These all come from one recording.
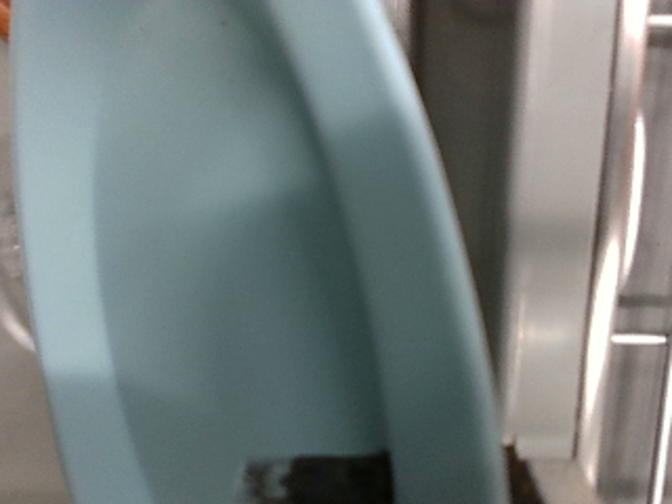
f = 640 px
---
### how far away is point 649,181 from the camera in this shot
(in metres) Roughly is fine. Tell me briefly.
Maybe 0.20 m.

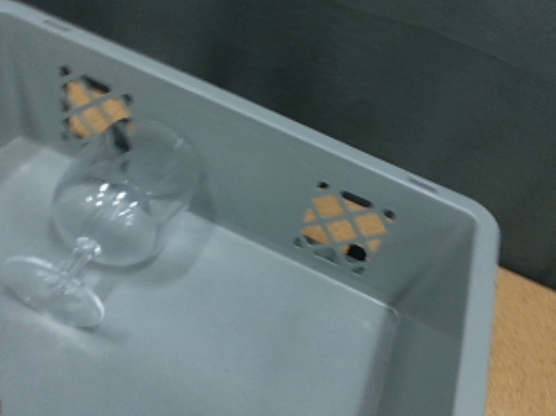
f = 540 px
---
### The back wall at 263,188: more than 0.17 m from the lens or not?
Yes.

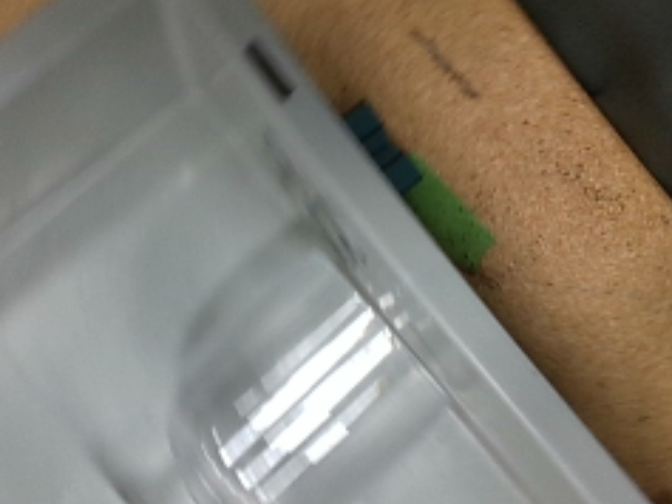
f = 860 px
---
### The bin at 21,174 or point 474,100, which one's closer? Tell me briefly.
Should be the bin at 21,174.

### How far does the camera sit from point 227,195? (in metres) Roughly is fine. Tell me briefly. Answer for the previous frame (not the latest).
The depth is 0.44 m.

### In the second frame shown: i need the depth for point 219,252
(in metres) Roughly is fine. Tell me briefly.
0.44 m or so.

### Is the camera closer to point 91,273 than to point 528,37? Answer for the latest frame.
Yes.

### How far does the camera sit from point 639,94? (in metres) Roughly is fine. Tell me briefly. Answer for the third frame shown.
Estimated at 0.41 m.

